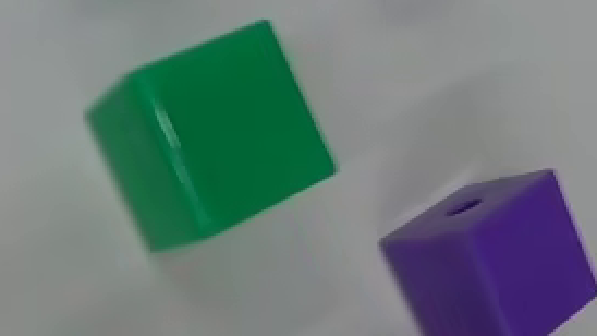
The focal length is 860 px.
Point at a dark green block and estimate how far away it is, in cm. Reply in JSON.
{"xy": [216, 134], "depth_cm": 13.8}
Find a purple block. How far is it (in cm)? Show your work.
Position in the image: (491, 262)
Edges: (410, 311), (575, 231)
Size in pixels = sqrt((575 - 410)**2 + (311 - 231)**2) = 183 px
Physical size ~ 3.7 cm
Distance = focal length * physical size / size in pixels = 860 * 3.7 / 183 = 17.4 cm
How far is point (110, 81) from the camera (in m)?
0.155
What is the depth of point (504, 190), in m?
0.175
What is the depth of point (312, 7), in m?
0.178
